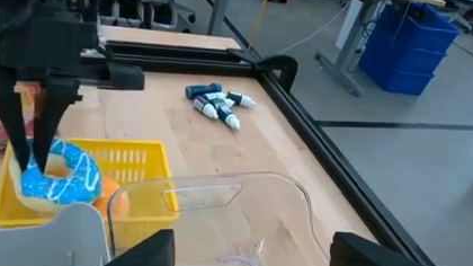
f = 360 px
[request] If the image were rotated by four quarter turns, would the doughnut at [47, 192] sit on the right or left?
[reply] left
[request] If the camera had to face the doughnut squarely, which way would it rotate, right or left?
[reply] left
